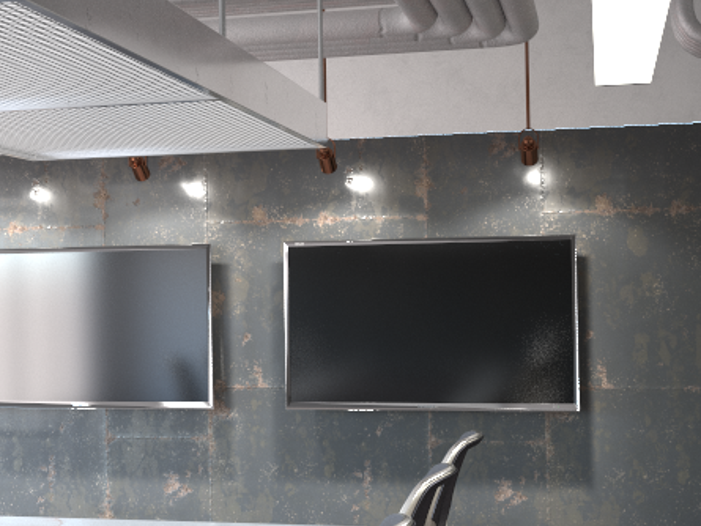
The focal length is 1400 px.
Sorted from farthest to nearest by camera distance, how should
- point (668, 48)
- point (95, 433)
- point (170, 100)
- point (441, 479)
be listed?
point (95, 433)
point (668, 48)
point (170, 100)
point (441, 479)

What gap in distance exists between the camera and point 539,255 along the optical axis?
25.3ft

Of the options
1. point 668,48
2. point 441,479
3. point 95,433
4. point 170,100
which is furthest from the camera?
point 95,433

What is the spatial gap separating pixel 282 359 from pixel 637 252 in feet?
6.75

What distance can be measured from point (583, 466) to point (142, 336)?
102 inches

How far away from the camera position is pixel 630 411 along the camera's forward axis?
7747mm

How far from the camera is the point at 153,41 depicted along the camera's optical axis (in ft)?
12.1

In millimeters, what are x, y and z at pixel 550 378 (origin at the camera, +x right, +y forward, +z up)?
(1075, 7697, -627)

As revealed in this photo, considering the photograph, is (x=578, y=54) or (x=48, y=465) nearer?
(x=578, y=54)

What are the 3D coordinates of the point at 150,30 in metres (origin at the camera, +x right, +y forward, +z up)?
(-0.53, 3.66, 0.61)

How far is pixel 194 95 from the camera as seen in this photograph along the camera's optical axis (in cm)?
444

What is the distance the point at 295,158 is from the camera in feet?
26.5

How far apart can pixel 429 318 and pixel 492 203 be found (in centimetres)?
73

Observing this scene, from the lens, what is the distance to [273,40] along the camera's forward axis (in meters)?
6.31

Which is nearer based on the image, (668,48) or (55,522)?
(55,522)

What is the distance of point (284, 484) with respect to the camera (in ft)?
26.5

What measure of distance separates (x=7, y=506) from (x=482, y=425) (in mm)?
2923

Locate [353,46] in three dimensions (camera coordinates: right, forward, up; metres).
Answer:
(0.01, 6.55, 1.01)

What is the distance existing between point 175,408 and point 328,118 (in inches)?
74.6

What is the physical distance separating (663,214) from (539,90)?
3.13 ft

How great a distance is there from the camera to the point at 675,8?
648cm

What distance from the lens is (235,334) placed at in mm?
8133

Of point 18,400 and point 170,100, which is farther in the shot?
point 18,400
